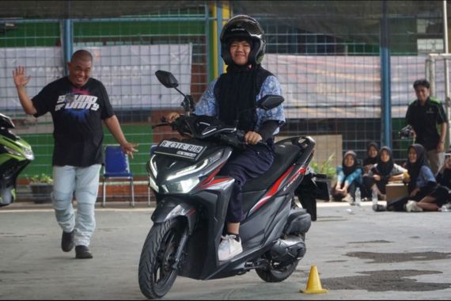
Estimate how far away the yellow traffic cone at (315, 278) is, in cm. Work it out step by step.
Endpoints: (314, 265), (314, 294)
Actual span ≈ 19.3 cm
Span in pixels = 294 - 265 = 29 px
Focal length ≈ 1120 px
Distance from the camera = focal length · actual span / span in pixels = 1120 · 19.3 / 29 = 745.4 cm
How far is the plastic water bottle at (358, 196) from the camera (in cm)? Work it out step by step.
Endpoints: (357, 187), (358, 206)
Actual span ≈ 28.9 cm
Span in pixels = √((358 - 357)² + (206 - 187)²) = 19 px
Distance from the camera = focal length · actual span / span in pixels = 1120 · 28.9 / 19 = 1703.6 cm
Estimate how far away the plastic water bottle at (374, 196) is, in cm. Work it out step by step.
Endpoints: (374, 189), (375, 204)
Actual span ≈ 23.8 cm
Span in pixels = √((375 - 374)² + (204 - 189)²) = 15 px
Distance from the camera = focal length · actual span / span in pixels = 1120 · 23.8 / 15 = 1777.1 cm
